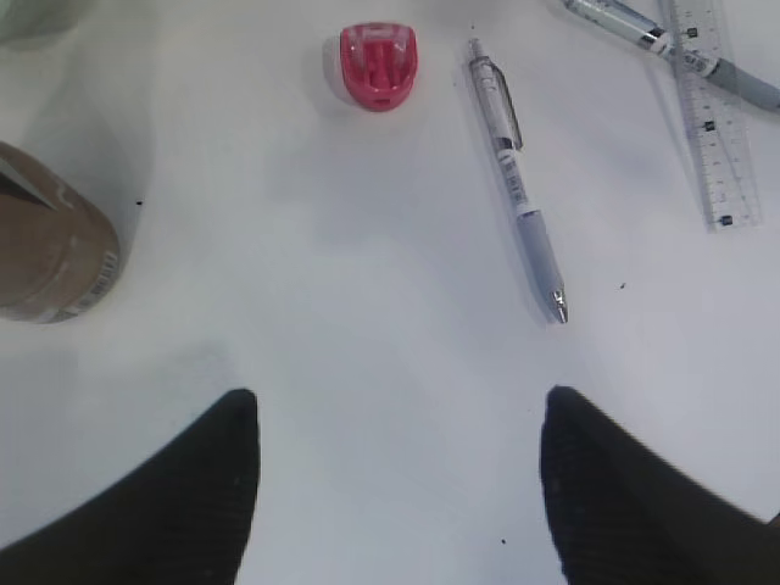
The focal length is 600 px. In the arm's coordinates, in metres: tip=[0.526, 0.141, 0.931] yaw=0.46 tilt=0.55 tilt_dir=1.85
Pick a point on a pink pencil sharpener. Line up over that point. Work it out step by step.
Pink pencil sharpener: pixel (378, 49)
Going straight down, the gripper lands at: (357, 398)
Error right in the image ≈ 0.006 m
Error up in the image ≈ 0.165 m
Image right, in the arm's axes = (cos(yaw), sin(yaw)) = (cos(0.46), sin(0.46)) = (0.896, 0.444)
Image up, in the arm's axes = (-sin(yaw), cos(yaw)) = (-0.444, 0.896)
Move = error right · image right + error up · image up = 0.006 · (0.896, 0.444) + 0.165 · (-0.444, 0.896) = (-0.068, 0.151) m
New position = tip + move = (0.526, 0.141) + (-0.068, 0.151) = (0.458, 0.292) m
Distance to move = √((-0.068)² + 0.151²) = 0.166 m
Lined up already (within 0.02 m)? 0.166 ≥ 0.02, so no
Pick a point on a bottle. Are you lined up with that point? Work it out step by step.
Bottle: pixel (57, 243)
Going straight down, the gripper lands at: (357, 398)
Error right in the image ≈ -0.109 m
Error up in the image ≈ 0.055 m
Image right, in the arm's axes = (cos(yaw), sin(yaw)) = (cos(0.46), sin(0.46)) = (0.896, 0.444)
Image up, in the arm's axes = (-sin(yaw), cos(yaw)) = (-0.444, 0.896)
Move = error right · image right + error up · image up = -0.109 · (0.896, 0.444) + 0.055 · (-0.444, 0.896) = (-0.122, 0.001) m
New position = tip + move = (0.526, 0.141) + (-0.122, 0.001) = (0.404, 0.142) m
Distance to move = √((-0.122)² + 0.001²) = 0.122 m
Lined up (within 0.02 m)? 0.122 ≥ 0.02, so no
